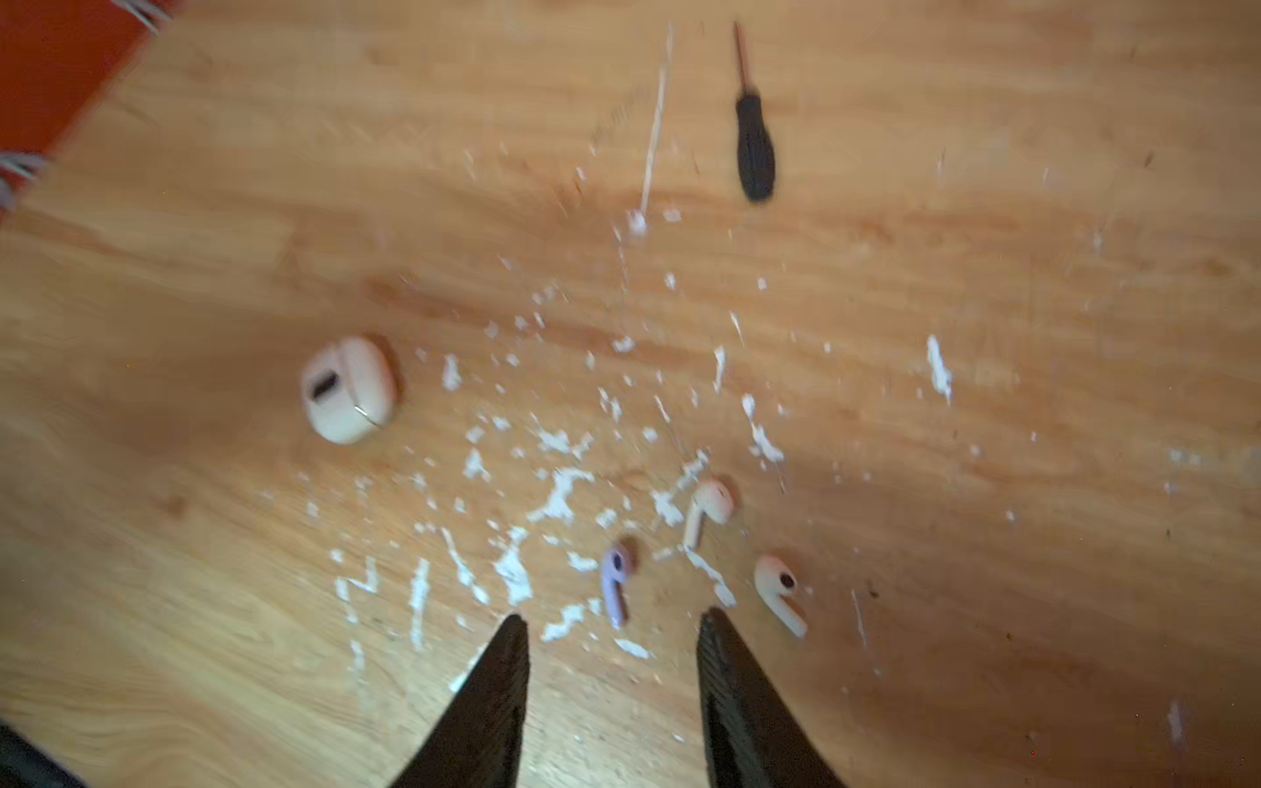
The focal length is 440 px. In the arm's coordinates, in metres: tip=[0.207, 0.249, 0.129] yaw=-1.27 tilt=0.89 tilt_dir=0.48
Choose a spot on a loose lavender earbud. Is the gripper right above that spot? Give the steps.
Loose lavender earbud: pixel (615, 582)
Spot straight below the gripper: (666, 605)
Offset right in the picture ~ -0.022 m
Offset up in the picture ~ 0.009 m
Picture right, in the arm's axes = (cos(yaw), sin(yaw)) = (cos(-1.27), sin(-1.27)) = (0.296, -0.955)
Picture up, in the arm's axes = (-sin(yaw), cos(yaw)) = (0.955, 0.296)
Move = offset right * picture right + offset up * picture up = -0.022 * (0.296, -0.955) + 0.009 * (0.955, 0.296) = (0.002, 0.024) m
Goal = tip + move = (0.207, 0.249) + (0.002, 0.024) = (0.209, 0.273) m
Length of the move = sqrt(0.002**2 + 0.024**2) = 0.024 m
Lined up (within 0.02 m)? 0.024 >= 0.02, so no
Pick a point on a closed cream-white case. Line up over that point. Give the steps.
Closed cream-white case: pixel (349, 389)
Spot straight below the gripper: (666, 605)
Offset right in the picture ~ -0.161 m
Offset up in the picture ~ 0.100 m
Picture right, in the arm's axes = (cos(yaw), sin(yaw)) = (cos(-1.27), sin(-1.27)) = (0.296, -0.955)
Picture up, in the arm's axes = (-sin(yaw), cos(yaw)) = (0.955, 0.296)
Move = offset right * picture right + offset up * picture up = -0.161 * (0.296, -0.955) + 0.100 * (0.955, 0.296) = (0.048, 0.183) m
Goal = tip + move = (0.207, 0.249) + (0.048, 0.183) = (0.255, 0.432) m
Length of the move = sqrt(0.048**2 + 0.183**2) = 0.189 m
Lined up to begin with (within 0.02 m)? 0.189 >= 0.02, so no
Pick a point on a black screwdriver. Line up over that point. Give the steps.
Black screwdriver: pixel (753, 146)
Spot straight below the gripper: (666, 605)
Offset right in the picture ~ 0.066 m
Offset up in the picture ~ 0.231 m
Picture right, in the arm's axes = (cos(yaw), sin(yaw)) = (cos(-1.27), sin(-1.27)) = (0.296, -0.955)
Picture up, in the arm's axes = (-sin(yaw), cos(yaw)) = (0.955, 0.296)
Move = offset right * picture right + offset up * picture up = 0.066 * (0.296, -0.955) + 0.231 * (0.955, 0.296) = (0.240, 0.005) m
Goal = tip + move = (0.207, 0.249) + (0.240, 0.005) = (0.447, 0.254) m
Length of the move = sqrt(0.240**2 + 0.005**2) = 0.240 m
Lined up to begin with (within 0.02 m)? 0.240 >= 0.02, so no
